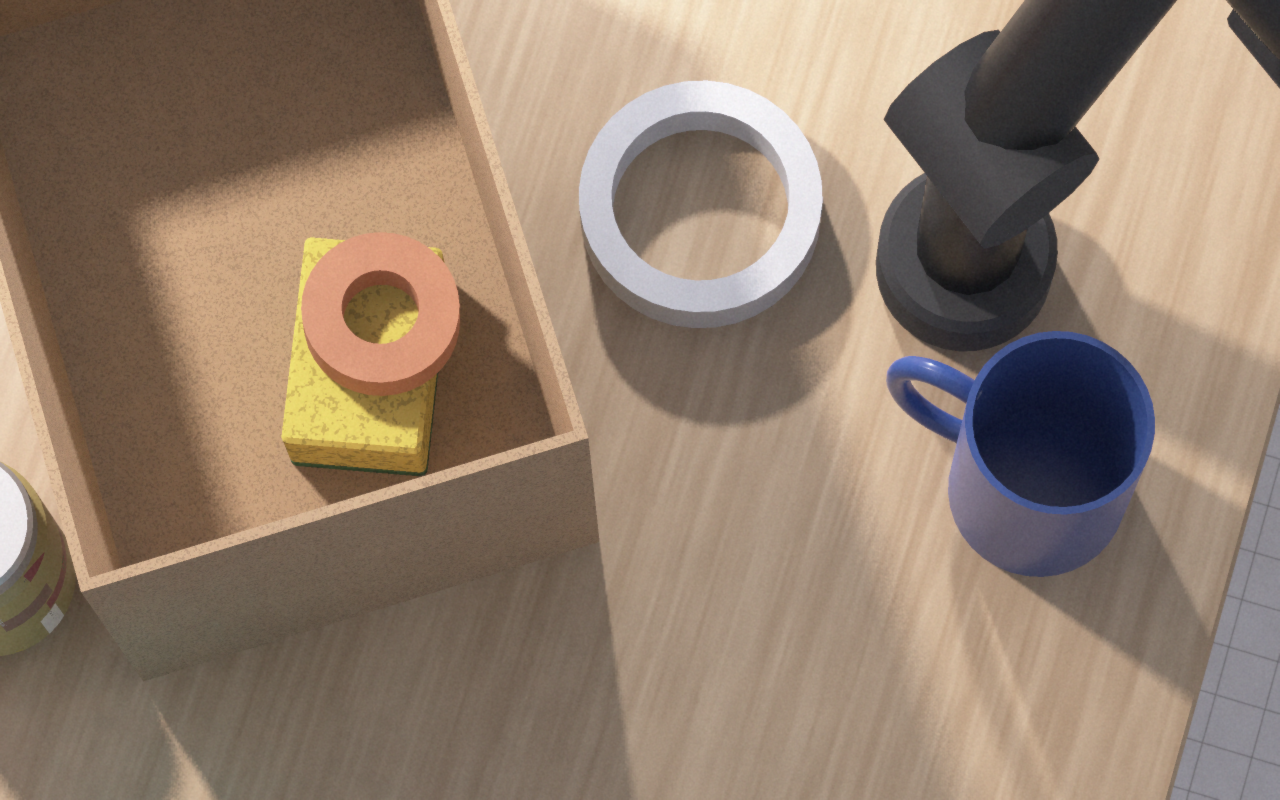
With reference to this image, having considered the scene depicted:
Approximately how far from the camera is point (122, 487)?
1.656 metres

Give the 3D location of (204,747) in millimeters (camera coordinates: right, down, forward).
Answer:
(-181, 145, 1628)

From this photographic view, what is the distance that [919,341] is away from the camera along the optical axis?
167.0cm

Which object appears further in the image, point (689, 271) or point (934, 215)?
point (689, 271)

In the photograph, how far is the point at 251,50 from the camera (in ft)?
5.602

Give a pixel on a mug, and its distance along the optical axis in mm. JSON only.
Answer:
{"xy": [1038, 446], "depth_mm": 1653}

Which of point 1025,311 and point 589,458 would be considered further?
point 1025,311

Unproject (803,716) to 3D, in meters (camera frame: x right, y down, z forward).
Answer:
(0.068, 0.132, 1.628)

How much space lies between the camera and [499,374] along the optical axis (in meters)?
1.666

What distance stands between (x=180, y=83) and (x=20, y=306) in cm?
20.1

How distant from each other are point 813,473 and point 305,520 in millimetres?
268

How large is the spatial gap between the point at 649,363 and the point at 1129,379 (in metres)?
0.222

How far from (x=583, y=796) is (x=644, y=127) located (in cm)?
28.7

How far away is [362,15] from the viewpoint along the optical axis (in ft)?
5.614

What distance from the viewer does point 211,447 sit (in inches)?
65.34

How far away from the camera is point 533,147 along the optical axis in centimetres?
169.7

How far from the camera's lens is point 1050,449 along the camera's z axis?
1653 millimetres
